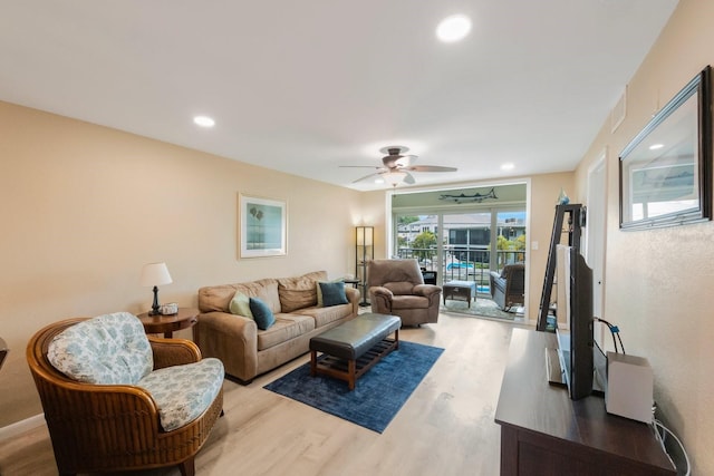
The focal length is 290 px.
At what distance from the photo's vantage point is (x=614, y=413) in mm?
1125

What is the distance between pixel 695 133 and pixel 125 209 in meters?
3.72

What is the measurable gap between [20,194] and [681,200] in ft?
12.6

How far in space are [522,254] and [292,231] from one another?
15.3ft

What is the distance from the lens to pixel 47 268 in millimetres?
2268

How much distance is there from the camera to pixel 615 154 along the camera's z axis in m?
2.11

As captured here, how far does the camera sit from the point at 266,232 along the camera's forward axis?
4129 mm

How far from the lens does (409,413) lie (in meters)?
2.33

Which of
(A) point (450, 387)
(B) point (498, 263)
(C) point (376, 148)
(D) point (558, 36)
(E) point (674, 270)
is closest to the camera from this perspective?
(E) point (674, 270)

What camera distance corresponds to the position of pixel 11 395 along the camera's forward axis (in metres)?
2.14

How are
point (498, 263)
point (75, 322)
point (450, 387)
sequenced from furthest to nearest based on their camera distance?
1. point (498, 263)
2. point (450, 387)
3. point (75, 322)

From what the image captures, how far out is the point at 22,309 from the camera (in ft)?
7.11

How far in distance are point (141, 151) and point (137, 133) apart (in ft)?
0.54

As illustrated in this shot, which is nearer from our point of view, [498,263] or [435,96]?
[435,96]

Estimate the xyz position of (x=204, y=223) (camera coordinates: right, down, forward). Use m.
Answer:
(-1.76, -0.17, 3.38)

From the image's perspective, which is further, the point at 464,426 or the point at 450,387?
the point at 450,387

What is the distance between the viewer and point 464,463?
5.97 feet

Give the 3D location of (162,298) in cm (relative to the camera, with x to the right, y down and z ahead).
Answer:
(-198, 61, 297)

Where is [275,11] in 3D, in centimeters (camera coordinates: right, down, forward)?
(-36, -99, 127)

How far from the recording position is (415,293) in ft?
15.3

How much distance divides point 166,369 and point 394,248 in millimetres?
5371

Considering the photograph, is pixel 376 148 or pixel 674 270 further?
pixel 376 148

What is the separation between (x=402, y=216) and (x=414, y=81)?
5.35 meters
